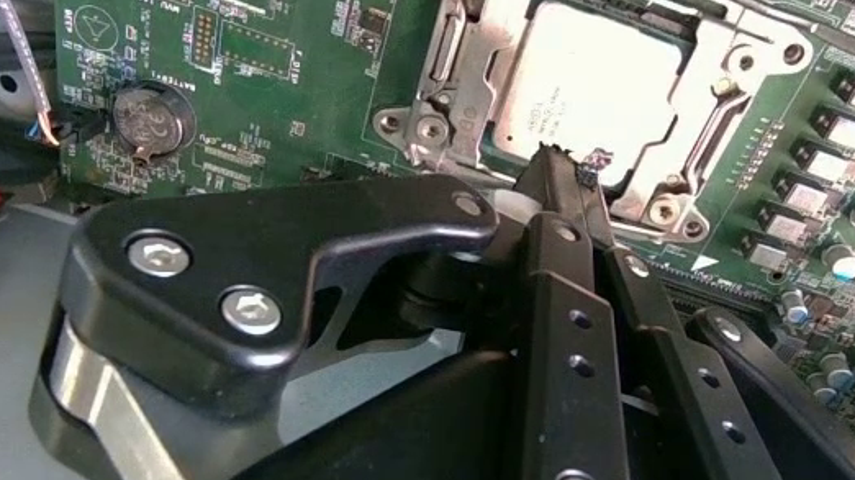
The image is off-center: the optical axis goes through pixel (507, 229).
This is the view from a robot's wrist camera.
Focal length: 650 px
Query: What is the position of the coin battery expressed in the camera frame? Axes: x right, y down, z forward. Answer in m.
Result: (-0.101, -0.031, 0.183)
